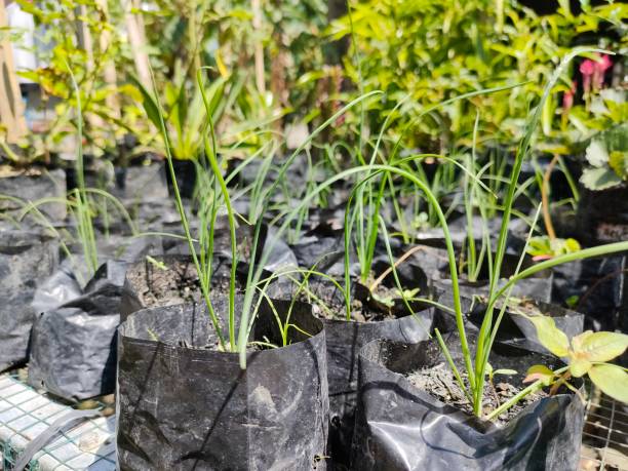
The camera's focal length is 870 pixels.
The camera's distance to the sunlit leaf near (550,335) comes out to 0.494 metres.
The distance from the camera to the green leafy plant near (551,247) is 0.771 metres.
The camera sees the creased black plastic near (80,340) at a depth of 0.715 metres.
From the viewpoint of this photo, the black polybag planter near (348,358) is 0.604 metres away.
